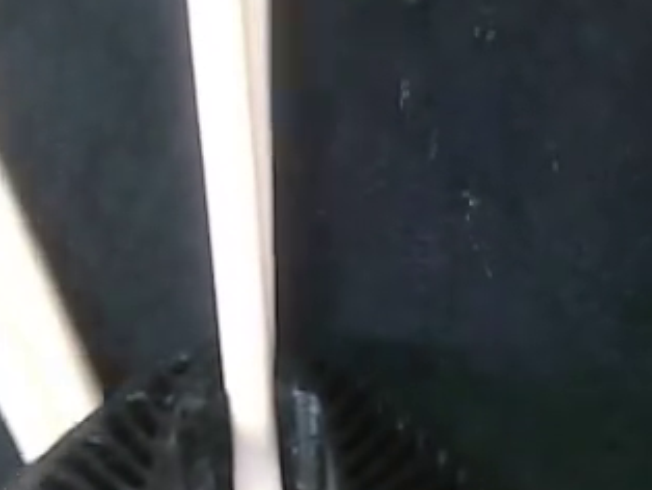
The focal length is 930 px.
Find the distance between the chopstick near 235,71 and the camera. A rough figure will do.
4 inches.
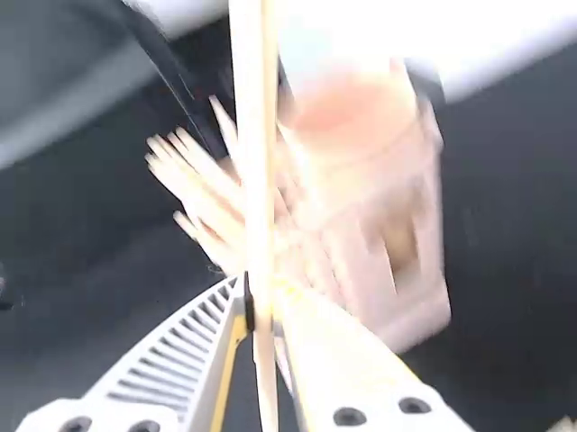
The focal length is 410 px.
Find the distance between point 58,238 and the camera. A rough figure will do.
20 inches.
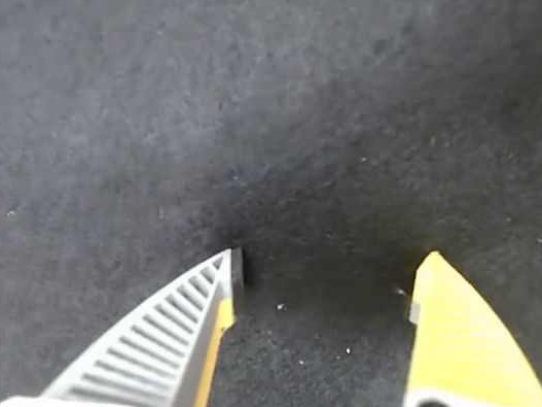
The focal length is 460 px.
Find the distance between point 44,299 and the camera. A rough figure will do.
6 inches.
